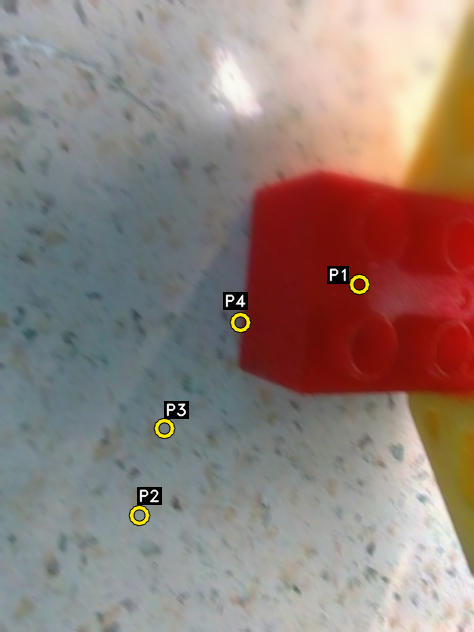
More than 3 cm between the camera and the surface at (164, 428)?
yes
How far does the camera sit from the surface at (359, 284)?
6.9 cm from the camera.
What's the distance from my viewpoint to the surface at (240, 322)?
That's 8.3 cm.
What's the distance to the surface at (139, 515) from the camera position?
It's roughly 7.9 cm from the lens.
